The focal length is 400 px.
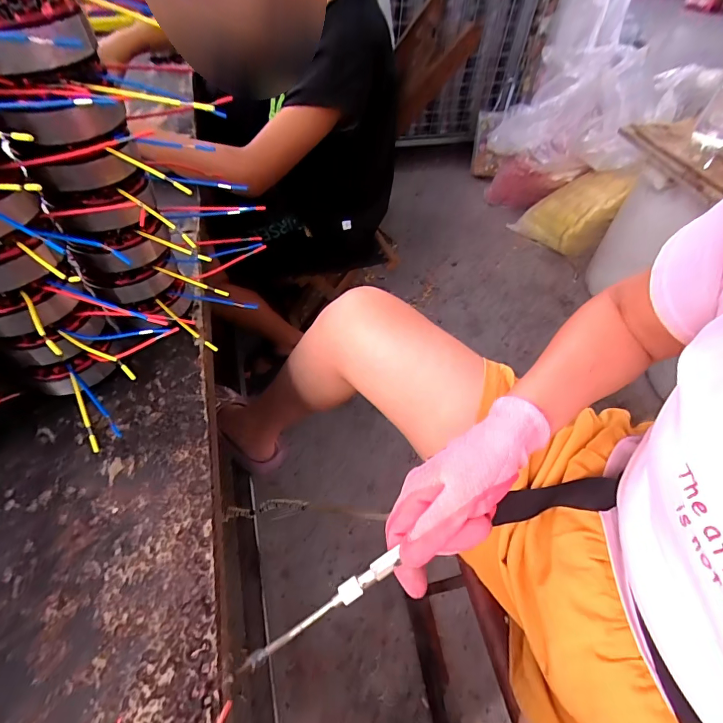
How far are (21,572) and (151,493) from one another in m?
0.096

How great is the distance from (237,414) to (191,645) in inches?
18.72

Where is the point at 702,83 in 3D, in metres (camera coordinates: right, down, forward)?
(1.133, -0.922, 1.338)

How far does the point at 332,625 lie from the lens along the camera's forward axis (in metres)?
0.754

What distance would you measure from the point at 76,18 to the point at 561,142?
1371 millimetres

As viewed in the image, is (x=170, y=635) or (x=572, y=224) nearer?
(x=170, y=635)

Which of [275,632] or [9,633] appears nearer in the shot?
[9,633]

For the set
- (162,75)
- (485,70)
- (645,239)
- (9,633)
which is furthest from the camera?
(485,70)

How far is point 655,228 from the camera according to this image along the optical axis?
1092 mm

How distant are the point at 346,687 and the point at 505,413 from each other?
666 millimetres

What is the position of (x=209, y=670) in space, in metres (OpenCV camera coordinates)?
(-0.100, 0.204, 0.265)

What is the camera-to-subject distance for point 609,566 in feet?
1.024

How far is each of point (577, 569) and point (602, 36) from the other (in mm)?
1918

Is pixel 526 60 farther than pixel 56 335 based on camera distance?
Yes

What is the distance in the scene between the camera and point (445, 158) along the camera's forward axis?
5.512ft

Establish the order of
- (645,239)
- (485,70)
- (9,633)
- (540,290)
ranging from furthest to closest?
(485,70) → (540,290) → (645,239) → (9,633)

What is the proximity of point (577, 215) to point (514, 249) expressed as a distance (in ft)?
0.708

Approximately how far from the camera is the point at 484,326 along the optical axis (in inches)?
49.20

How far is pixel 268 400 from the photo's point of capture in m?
0.653

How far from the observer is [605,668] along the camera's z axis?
0.286m

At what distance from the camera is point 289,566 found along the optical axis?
80.7 cm

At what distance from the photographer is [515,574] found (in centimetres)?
36.4

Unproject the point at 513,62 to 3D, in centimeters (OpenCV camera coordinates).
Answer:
(55.9, -110.4, 148.6)
